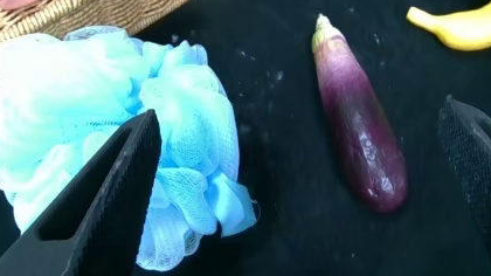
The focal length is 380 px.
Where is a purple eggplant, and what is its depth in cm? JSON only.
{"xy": [373, 161], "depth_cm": 25.7}
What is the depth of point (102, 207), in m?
0.081
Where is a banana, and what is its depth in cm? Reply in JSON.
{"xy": [469, 30], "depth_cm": 33.0}
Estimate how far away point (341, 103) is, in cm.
27.6
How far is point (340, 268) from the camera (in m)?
0.258
